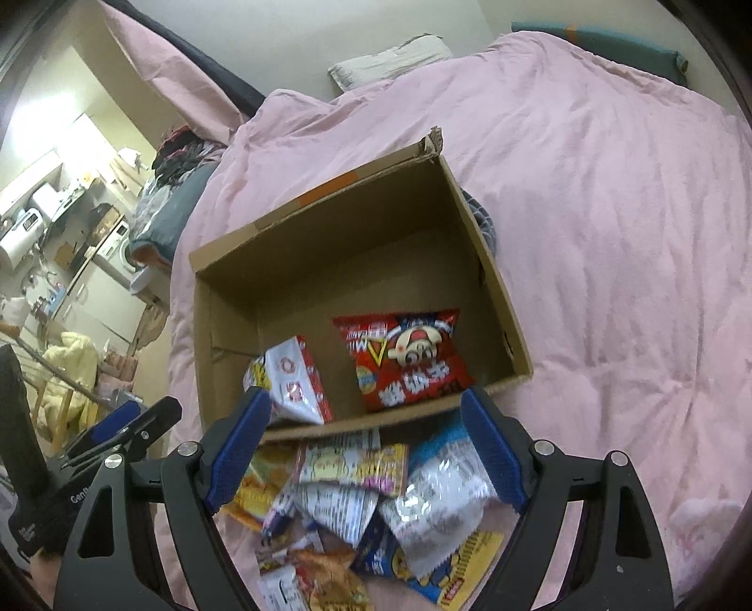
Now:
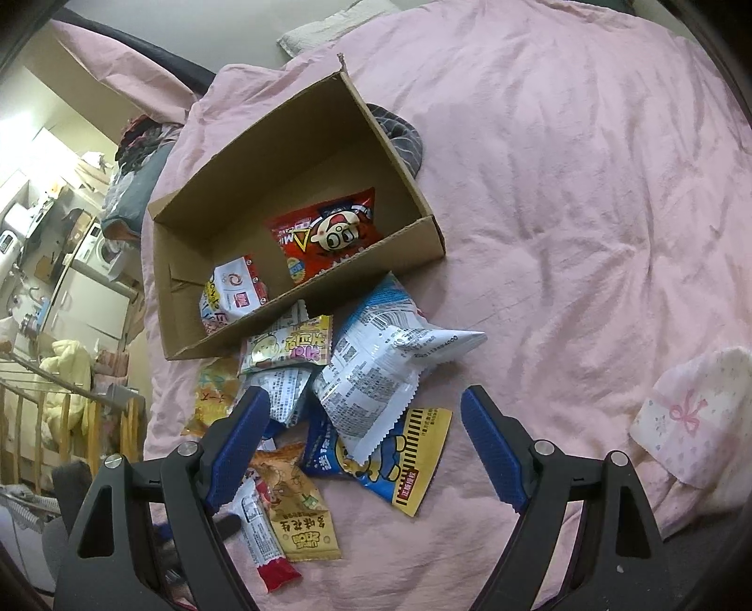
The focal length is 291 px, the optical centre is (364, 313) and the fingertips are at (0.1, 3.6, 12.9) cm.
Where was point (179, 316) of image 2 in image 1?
[218, 388]
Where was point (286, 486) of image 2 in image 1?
[336, 583]
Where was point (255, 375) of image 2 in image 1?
[315, 485]
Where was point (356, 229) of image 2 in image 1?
[435, 347]
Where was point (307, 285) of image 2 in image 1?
[386, 417]
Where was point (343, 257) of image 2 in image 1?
[417, 375]
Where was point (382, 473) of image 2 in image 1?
[432, 580]
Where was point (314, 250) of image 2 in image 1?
[390, 365]
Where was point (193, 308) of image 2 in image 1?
[234, 379]
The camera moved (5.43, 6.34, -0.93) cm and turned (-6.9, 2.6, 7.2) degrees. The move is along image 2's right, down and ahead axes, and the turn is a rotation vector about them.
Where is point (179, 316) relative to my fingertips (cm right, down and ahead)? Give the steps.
Match in image 1: (218, 388)
Lens distortion: too large to triangulate
Estimated depth: about 27.7 cm
Right of the camera: about -20.7 cm
Down from the camera: about 0.4 cm
From the fingertips = (right, down, depth) - fingertips = (-20.7, 0.4, 27.7) - (0.1, 3.6, 12.9) = (-20.8, -3.2, 14.8) cm
Is that point where the fingertips would close? no
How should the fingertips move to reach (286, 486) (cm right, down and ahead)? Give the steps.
Match in image 1: (336, 583)
Lens distortion: too large to triangulate
Estimated depth: about 18.1 cm
Right of the camera: about -5.7 cm
Down from the camera: about 12.8 cm
From the fingertips = (right, down, depth) - fingertips = (-5.7, 12.8, 18.1) - (0.1, 3.6, 12.9) = (-5.8, 9.2, 5.2) cm
Is that point where the fingertips would close? no
